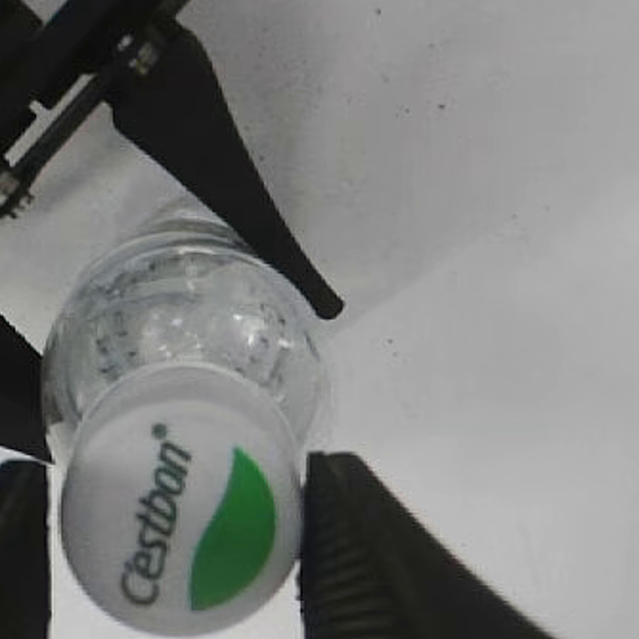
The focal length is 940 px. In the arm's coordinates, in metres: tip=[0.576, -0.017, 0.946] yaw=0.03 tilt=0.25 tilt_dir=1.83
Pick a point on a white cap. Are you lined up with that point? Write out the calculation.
White cap: pixel (178, 528)
Spot straight below the gripper: (177, 527)
Error right in the image ≈ 0.000 m
Error up in the image ≈ 0.004 m
Image right, in the arm's axes = (cos(yaw), sin(yaw)) = (cos(0.03), sin(0.03)) = (1.000, 0.030)
Image up, in the arm's axes = (-sin(yaw), cos(yaw)) = (-0.030, 1.000)
Move = error right · image right + error up · image up = 0.000 · (1.000, 0.030) + 0.004 · (-0.030, 1.000) = (0.000, 0.004) m
Goal = tip + move = (0.576, -0.017) + (0.000, 0.004) = (0.576, -0.013) m
Distance to move = √(0.000² + 0.004²) = 0.004 m
Lined up (within 0.02 m)? 0.004 < 0.02, so yes
